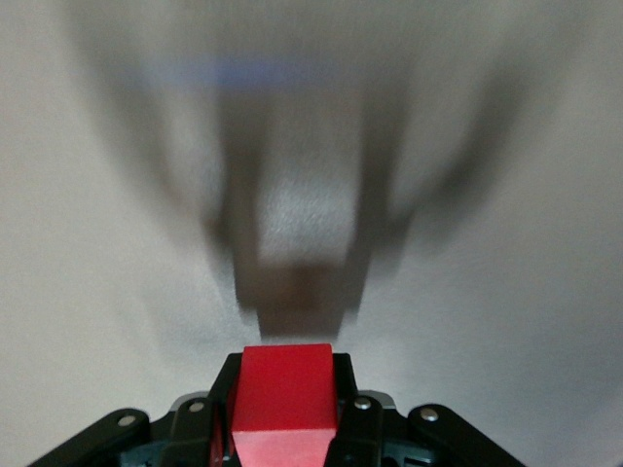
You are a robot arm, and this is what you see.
**please estimate depth for point (118, 161)**
12.6 cm.

**How far do you reckon point (560, 181) is from the red cube located at (285, 394)?**
12.0 cm.

**Point (560, 181) — depth?**
12.9 cm.

**Taking depth into account, what's the distance between point (118, 161) and point (458, 142)?**
11.3 cm.

**So how far away from us is point (458, 142) in this picture?**
12.1 cm.

**The red cube located at (285, 394) is how far from the camera?**
12.9 cm.

